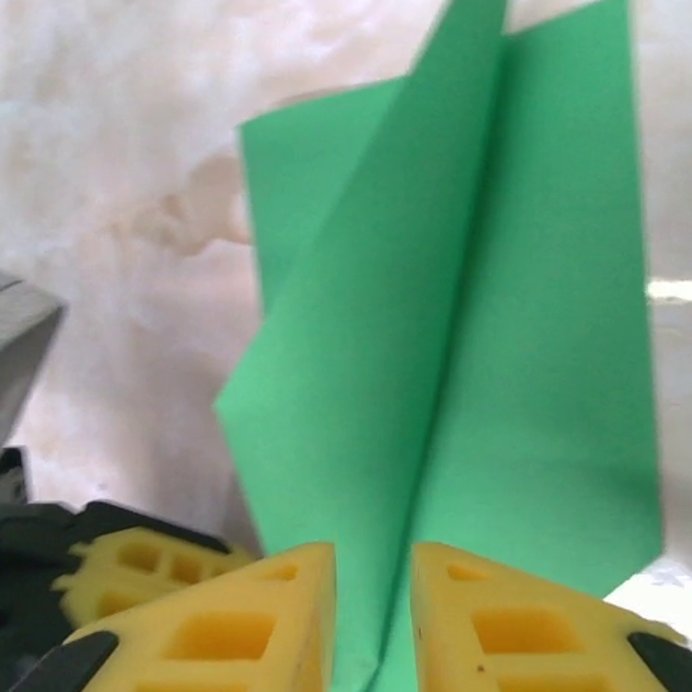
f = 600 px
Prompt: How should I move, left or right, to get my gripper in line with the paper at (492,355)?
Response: Right.

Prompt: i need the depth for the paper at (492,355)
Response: Approx. 11.8 cm.

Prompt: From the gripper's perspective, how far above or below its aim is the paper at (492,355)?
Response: 1.9 cm up.

